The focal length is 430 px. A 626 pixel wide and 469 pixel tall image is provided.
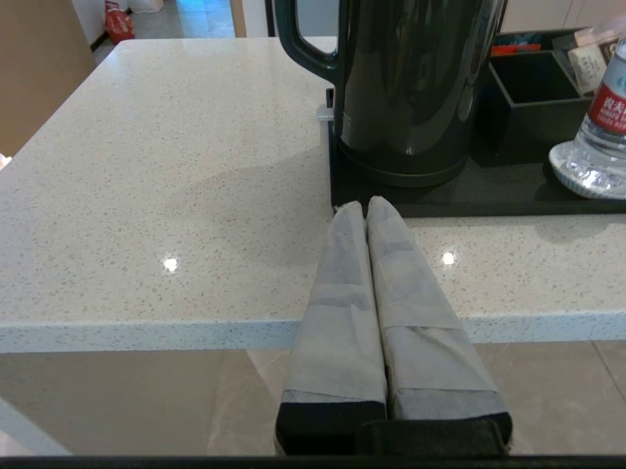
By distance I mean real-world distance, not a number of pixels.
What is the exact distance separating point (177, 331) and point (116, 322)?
0.046 m

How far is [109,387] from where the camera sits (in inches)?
23.37

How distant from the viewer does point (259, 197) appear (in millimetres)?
433

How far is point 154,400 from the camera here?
0.757 meters

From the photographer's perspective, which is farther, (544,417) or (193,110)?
(544,417)

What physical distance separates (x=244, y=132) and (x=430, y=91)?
0.806ft

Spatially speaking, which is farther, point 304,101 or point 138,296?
point 304,101

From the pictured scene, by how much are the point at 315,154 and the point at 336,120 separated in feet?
0.190

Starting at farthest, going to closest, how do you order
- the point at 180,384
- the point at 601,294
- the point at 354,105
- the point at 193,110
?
the point at 180,384, the point at 193,110, the point at 354,105, the point at 601,294

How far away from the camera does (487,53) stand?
1.202 ft

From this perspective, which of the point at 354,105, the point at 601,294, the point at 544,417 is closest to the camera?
the point at 601,294

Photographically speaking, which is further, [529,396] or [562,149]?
[529,396]

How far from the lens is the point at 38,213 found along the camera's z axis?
429 mm

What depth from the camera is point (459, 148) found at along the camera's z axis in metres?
0.423

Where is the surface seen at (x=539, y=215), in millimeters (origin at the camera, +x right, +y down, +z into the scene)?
(219, -18, 404)

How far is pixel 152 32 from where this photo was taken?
11.583 ft

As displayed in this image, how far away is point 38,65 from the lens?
7.882 feet

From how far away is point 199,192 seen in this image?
1.452 ft

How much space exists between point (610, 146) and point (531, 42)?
0.578 ft

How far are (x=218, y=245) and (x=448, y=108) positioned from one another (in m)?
0.240

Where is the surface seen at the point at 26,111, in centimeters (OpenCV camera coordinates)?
(-150.1, -64.4, 228.9)

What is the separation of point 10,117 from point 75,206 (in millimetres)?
2218

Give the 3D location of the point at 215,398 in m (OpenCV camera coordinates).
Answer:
(-0.268, 0.456, 1.179)
